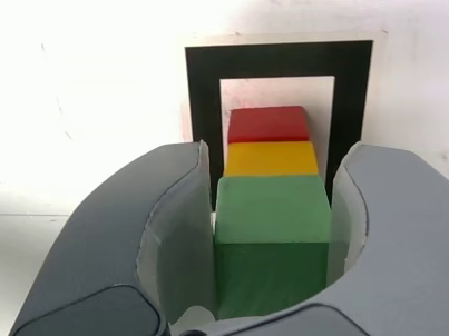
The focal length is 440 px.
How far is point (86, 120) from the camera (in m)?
0.260
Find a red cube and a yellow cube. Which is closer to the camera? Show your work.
Red cube: at (279, 124), depth ≈ 22.6 cm
Yellow cube: at (271, 158), depth ≈ 19.8 cm
Comparison: 19.8 < 22.6
Closer to the camera: yellow cube
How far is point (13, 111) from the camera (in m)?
0.261
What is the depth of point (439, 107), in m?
0.235
